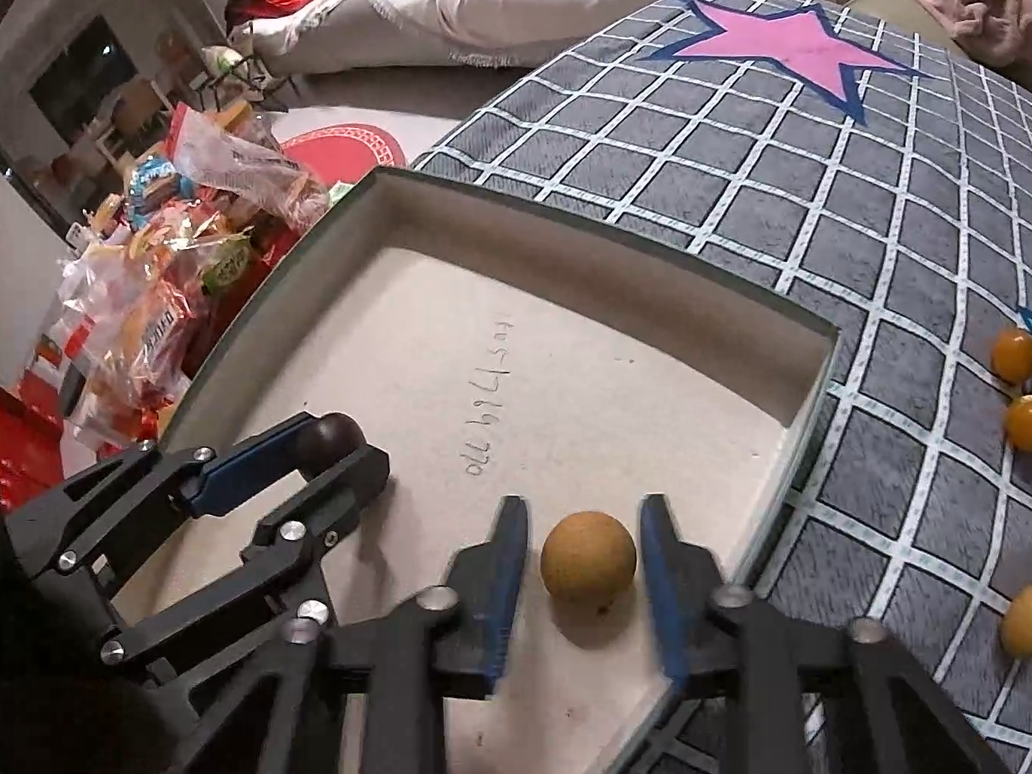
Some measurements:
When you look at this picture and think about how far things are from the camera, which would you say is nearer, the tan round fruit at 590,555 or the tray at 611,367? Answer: the tan round fruit
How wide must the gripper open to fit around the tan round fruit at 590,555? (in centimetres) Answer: About 2.3 centimetres.
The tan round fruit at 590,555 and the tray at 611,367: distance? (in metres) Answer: Roughly 0.073 metres.
